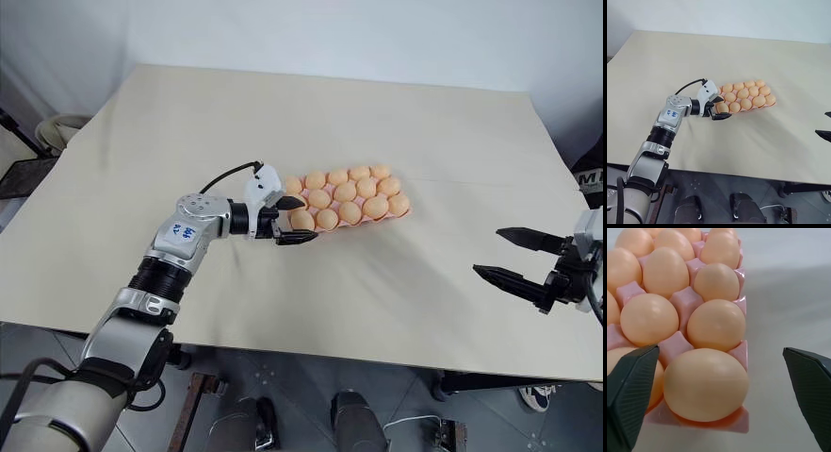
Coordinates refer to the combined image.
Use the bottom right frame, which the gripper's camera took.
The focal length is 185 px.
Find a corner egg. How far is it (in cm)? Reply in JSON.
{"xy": [706, 384], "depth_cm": 8.5}
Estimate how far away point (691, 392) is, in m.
0.085
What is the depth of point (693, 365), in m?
0.090
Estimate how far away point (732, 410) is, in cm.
9.5
